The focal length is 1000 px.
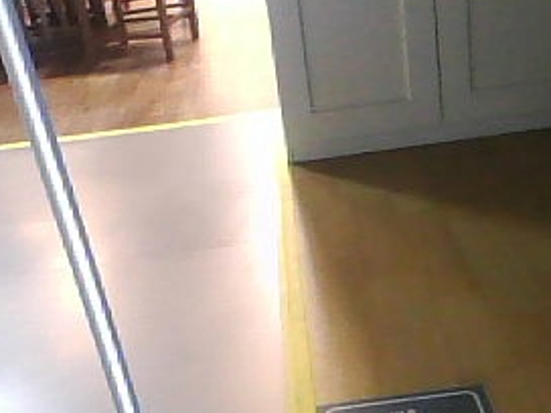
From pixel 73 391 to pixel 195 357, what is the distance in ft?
0.836

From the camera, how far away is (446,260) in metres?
2.343

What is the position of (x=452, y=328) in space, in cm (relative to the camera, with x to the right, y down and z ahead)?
(36.4, 25.1, 203.8)

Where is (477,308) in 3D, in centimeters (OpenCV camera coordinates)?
(42.8, 21.7, 210.6)

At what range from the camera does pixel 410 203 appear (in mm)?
2703

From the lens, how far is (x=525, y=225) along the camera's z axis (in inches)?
96.97

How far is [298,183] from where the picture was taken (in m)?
2.983

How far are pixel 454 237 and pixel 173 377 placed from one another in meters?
0.825

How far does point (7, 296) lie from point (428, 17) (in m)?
1.443

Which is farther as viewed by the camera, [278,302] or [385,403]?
[278,302]

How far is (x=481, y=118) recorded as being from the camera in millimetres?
3107

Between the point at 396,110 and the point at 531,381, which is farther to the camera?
the point at 396,110

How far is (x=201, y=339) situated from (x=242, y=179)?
987mm

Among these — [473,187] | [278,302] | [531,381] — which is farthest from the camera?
[473,187]

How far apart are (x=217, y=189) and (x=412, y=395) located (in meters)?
1.339

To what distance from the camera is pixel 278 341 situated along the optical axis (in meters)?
2.103

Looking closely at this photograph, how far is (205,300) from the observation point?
7.672ft

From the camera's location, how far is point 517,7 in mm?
2981

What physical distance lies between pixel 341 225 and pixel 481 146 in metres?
0.650

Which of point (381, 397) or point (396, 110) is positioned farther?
point (396, 110)

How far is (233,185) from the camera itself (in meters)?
3.050

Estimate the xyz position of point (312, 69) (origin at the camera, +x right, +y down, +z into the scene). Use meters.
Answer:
(0.114, -0.413, 3.040)

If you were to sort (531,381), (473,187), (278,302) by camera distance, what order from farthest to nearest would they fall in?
(473,187) > (278,302) > (531,381)
